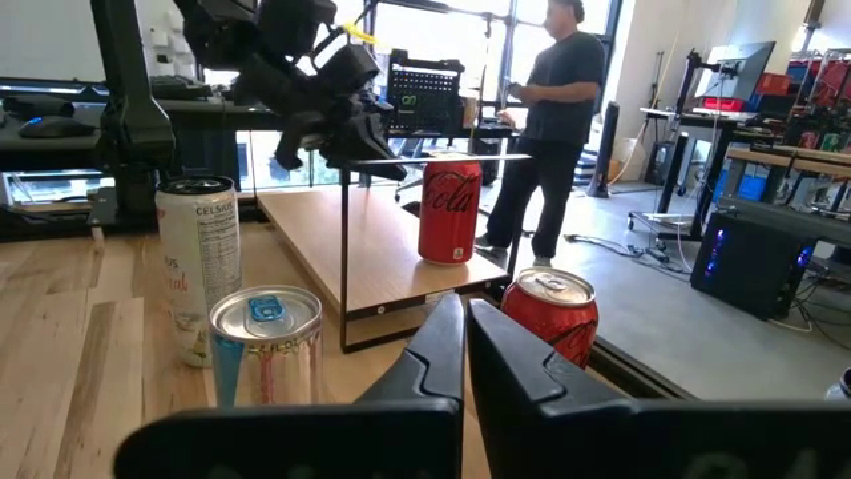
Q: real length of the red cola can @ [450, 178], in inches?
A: It measures roughly 4.4 inches.
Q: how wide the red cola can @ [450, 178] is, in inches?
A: Close to 2.4 inches.
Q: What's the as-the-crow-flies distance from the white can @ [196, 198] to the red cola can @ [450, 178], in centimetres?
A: Best guess: 23.7 centimetres.
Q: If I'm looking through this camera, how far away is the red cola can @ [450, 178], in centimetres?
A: Looks like 45.0 centimetres.
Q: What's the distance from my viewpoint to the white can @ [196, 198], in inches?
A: It's 12.3 inches away.
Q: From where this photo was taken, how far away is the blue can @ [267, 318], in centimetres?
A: Depth: 20.7 centimetres.
